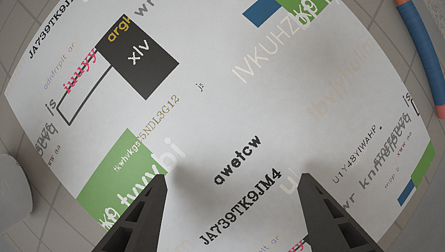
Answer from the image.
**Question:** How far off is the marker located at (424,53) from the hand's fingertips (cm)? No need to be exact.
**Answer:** 17

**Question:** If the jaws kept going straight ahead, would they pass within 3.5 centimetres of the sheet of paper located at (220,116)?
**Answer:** yes

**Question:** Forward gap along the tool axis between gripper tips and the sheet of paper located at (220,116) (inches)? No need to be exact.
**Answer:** 1

